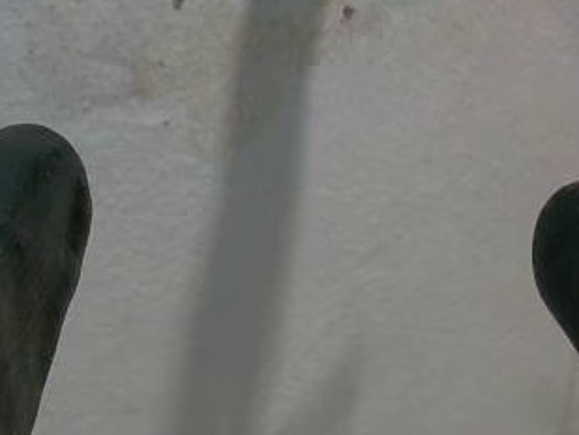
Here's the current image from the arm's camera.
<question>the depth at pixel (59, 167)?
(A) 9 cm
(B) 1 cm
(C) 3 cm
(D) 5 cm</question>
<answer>(A) 9 cm</answer>
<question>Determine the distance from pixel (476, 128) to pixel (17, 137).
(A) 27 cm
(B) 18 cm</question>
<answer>(A) 27 cm</answer>
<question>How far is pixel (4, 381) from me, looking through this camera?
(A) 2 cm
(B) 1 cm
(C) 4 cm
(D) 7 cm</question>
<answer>(D) 7 cm</answer>
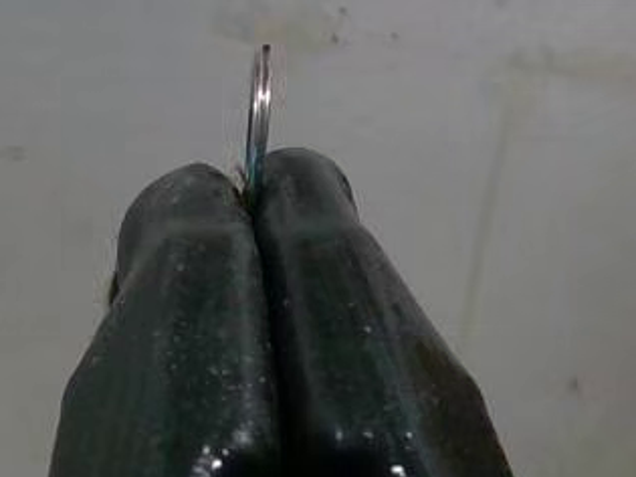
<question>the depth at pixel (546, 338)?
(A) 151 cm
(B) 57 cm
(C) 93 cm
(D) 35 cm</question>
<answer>(C) 93 cm</answer>
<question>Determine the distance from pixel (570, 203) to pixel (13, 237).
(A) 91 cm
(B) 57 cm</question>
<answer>(B) 57 cm</answer>
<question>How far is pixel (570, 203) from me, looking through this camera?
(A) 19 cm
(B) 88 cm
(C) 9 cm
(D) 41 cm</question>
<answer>(B) 88 cm</answer>
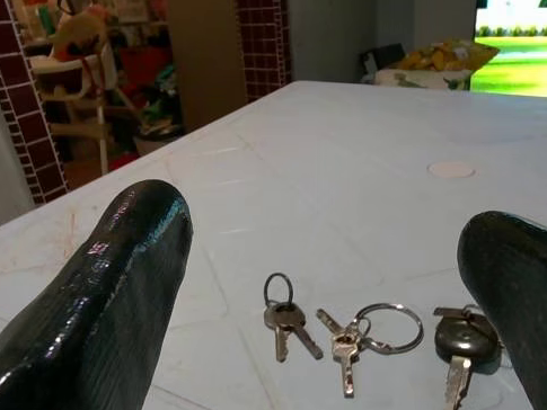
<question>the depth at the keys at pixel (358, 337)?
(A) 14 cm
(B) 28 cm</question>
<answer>(B) 28 cm</answer>
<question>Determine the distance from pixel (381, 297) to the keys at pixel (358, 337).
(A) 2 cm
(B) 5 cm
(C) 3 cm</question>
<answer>(B) 5 cm</answer>
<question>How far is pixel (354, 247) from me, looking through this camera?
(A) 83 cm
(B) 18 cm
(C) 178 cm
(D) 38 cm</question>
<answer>(D) 38 cm</answer>
